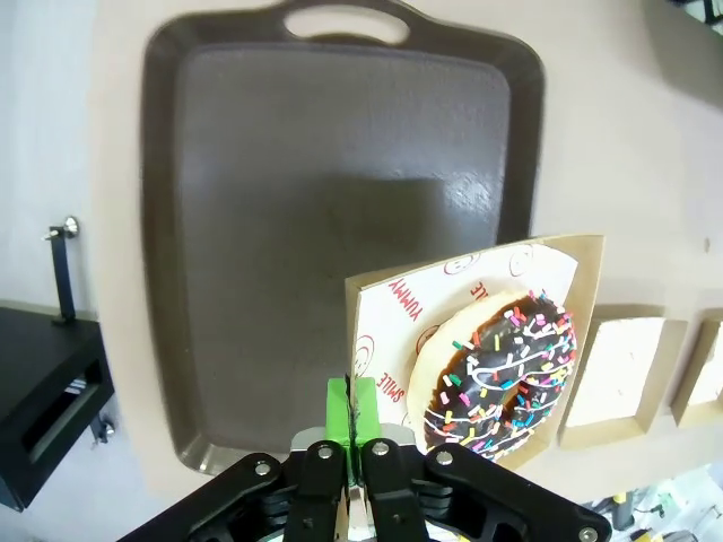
Is the brown tray at <284, 226> more than 120 millimeters from where the picture was taken? (Y/N)
Y
Tell me how far into the scene the spot at <617, 490> sits, measured from the camera. (in millimeters) Roughly is fine. Leave out the unit.
430
Which is the more faraway one, the purple donut at <508, 374> or the spot at <594, 191>?
spot at <594, 191>
What's the distance between the spot at <594, 191> and the brown tray at <284, 226> (millimeters)? Roughly is fine. Leave out the unit.
259
